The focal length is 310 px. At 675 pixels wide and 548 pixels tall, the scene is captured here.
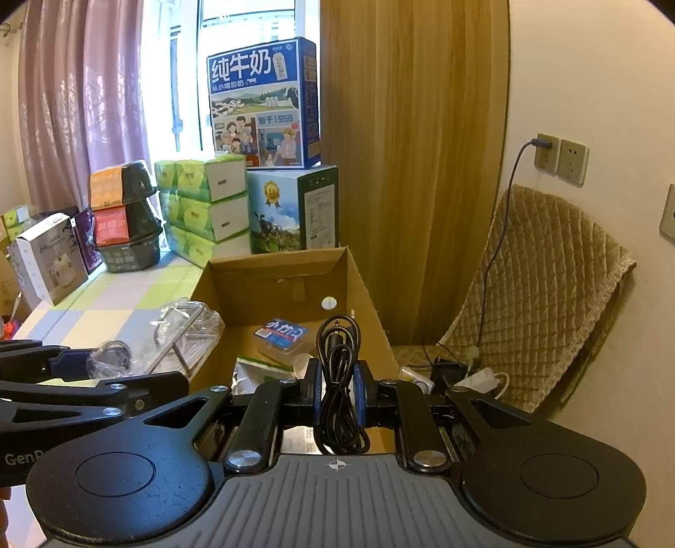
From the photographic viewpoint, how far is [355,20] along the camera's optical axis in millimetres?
521

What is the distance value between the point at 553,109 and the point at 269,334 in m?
0.76

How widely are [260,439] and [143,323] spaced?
0.57 metres

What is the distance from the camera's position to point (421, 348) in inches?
36.70

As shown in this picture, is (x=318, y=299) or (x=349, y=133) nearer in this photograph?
(x=318, y=299)

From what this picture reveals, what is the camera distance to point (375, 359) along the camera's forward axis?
342 millimetres

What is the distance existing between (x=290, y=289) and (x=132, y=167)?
491 mm

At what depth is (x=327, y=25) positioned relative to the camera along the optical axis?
523mm

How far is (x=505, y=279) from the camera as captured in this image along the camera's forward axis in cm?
69.5

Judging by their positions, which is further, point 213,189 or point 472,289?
point 472,289

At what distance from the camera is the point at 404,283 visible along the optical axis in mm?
923

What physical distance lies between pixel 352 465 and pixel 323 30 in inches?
30.79

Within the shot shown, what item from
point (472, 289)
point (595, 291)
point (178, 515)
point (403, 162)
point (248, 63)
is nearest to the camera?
point (178, 515)

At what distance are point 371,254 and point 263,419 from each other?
2.642ft

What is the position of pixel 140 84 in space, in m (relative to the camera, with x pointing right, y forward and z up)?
(-0.968, 1.083, 1.021)

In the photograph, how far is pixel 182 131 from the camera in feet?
4.91

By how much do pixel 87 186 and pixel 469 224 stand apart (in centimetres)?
102.8

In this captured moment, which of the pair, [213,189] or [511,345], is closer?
[213,189]

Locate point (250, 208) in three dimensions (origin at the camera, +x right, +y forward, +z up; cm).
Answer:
(-18.7, 65.0, 17.9)

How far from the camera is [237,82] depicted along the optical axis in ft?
1.72

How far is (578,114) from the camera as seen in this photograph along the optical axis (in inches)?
17.07

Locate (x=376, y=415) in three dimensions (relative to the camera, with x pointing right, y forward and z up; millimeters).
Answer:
(12, 90, -37)

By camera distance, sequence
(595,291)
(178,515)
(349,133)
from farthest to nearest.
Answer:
1. (349,133)
2. (595,291)
3. (178,515)
